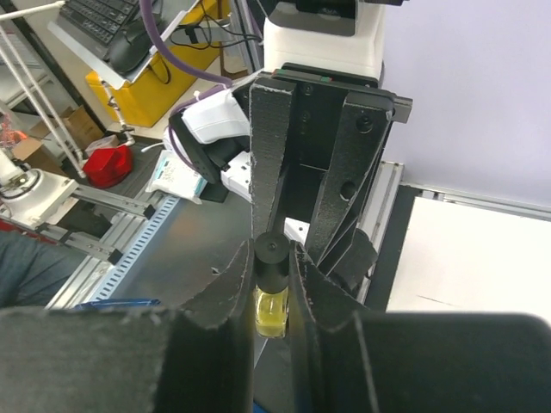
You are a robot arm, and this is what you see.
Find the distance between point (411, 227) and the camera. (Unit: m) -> It's roughly 0.632 metres from the lens.
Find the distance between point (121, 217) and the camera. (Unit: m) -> It's roughly 0.798 metres from the lens.
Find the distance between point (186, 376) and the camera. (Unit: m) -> It's roughly 0.039 metres from the lens.
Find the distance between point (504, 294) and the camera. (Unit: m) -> It's roughly 0.524 metres from the lens.
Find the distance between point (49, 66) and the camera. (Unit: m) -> It's roughly 2.132 metres from the lens.
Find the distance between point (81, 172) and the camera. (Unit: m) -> It's roughly 2.142 metres from the lens.
